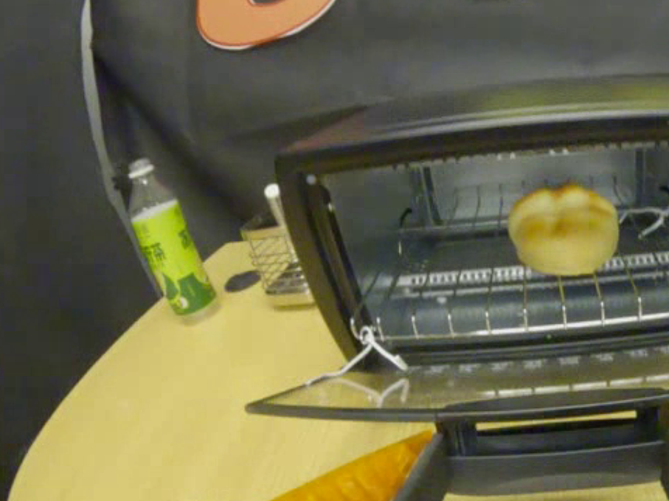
Could you estimate how far the black toaster oven at (x=560, y=115) is from the camera in centimetres? Leave out the unit. Answer: 18.6
Could you estimate how far the green bottle at (x=167, y=243) is from the camera in centimetres? Leave out the unit. Answer: 49.7
Could you estimate how far the spot at pixel (x=425, y=222) is from the camera in centimetres? Leave out the unit. Answer: 42.0
Could you estimate how far the spot at pixel (x=356, y=221) is from the camera in centimetres? Leave out the unit. Answer: 29.7
